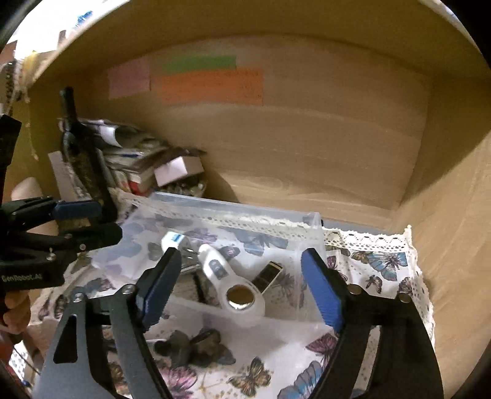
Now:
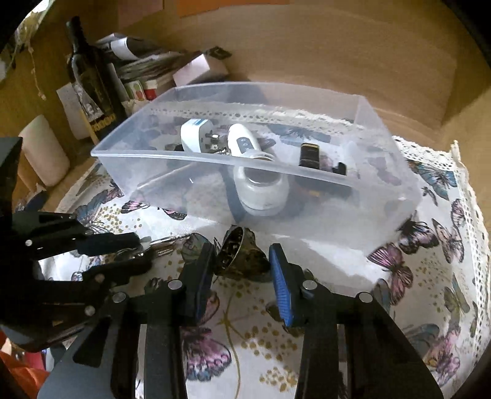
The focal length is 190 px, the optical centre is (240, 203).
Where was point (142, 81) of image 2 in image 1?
[126, 173]
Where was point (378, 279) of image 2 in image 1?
[311, 362]
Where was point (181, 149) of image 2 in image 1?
[162, 253]
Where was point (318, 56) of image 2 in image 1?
[285, 158]
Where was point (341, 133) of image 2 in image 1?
[297, 235]
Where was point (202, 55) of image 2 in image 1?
[181, 158]
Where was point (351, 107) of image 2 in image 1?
[306, 221]
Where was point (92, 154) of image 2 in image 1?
[94, 265]
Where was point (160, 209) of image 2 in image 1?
hidden
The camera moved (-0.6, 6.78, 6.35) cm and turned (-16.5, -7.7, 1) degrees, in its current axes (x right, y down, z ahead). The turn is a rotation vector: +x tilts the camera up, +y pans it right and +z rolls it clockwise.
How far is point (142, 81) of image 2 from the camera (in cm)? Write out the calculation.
Match in image 1: (126, 173)
Lens distortion: too large to triangulate
Estimated depth ≈ 24.5 cm
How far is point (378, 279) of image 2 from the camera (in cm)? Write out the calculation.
Match in image 1: (311, 362)
Lens distortion: too large to triangulate
Estimated depth ≈ 11.4 cm
